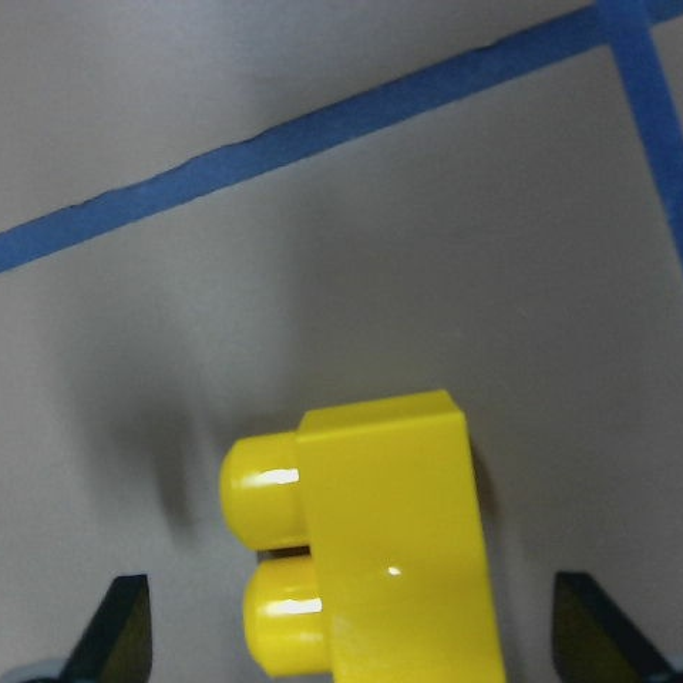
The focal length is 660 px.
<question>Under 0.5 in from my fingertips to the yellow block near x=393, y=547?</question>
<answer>No.</answer>
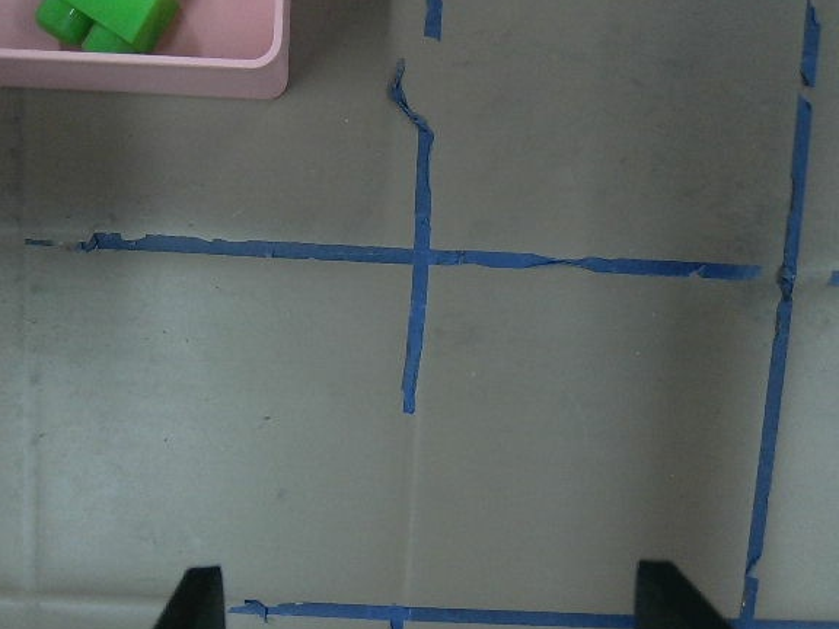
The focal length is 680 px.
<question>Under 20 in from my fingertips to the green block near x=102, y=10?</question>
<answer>Yes.</answer>
